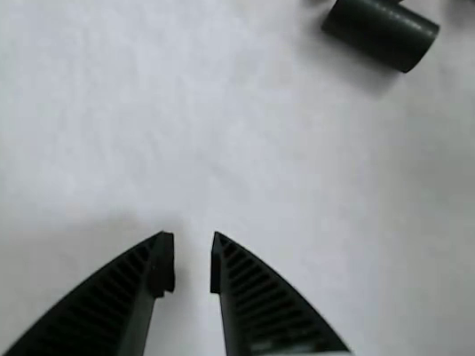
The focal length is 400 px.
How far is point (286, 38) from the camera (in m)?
0.149
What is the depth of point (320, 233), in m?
0.141
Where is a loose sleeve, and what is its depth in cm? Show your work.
Location: (379, 27)
Edge pixels: (335, 4), (426, 53)
Span in pixels = √((426 − 335)² + (53 − 4)²) = 103 px
Real span ≈ 3.3 cm
Distance from the camera = focal length × real span / span in pixels = 400 × 3.3 / 103 = 12.8 cm
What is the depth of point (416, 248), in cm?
14.0
